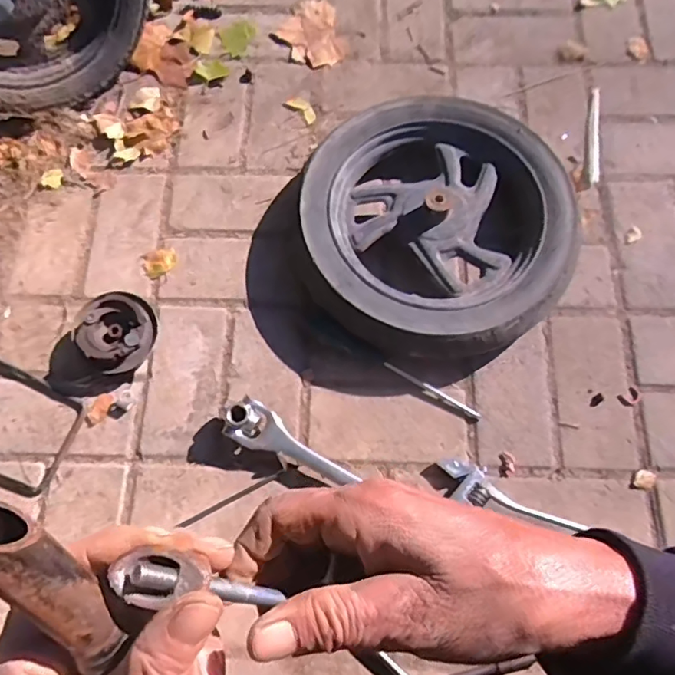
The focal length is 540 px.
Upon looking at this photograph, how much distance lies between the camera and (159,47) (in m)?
0.844

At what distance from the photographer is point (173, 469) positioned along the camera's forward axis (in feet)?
2.103

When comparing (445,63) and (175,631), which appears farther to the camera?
(445,63)

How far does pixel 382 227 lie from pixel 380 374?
0.612 feet

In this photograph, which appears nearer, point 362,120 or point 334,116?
point 362,120

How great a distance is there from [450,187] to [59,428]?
1.894ft

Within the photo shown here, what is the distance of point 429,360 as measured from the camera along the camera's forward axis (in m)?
0.653

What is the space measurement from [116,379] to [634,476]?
0.631 metres

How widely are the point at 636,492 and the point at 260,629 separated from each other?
22.56 inches

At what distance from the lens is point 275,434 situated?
62.9 centimetres

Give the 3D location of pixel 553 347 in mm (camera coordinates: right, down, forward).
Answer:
(275, 12, 689)

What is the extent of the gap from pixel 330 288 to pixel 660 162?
510 mm

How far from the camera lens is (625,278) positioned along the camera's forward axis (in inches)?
28.30

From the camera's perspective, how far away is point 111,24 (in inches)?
29.90

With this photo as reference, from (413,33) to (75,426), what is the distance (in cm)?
75.5

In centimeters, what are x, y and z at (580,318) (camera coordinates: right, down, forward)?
(31.3, -2.4, 69.9)

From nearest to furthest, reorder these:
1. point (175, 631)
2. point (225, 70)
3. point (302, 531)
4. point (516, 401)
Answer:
1. point (175, 631)
2. point (302, 531)
3. point (516, 401)
4. point (225, 70)

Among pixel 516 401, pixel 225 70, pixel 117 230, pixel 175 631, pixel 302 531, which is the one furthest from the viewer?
pixel 225 70

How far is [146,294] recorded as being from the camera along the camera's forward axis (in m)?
0.711

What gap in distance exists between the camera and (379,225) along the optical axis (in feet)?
2.255

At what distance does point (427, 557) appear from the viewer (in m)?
0.205

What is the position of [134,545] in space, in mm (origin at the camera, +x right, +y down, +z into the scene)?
(-74, 76, 197)

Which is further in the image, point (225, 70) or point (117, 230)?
point (225, 70)
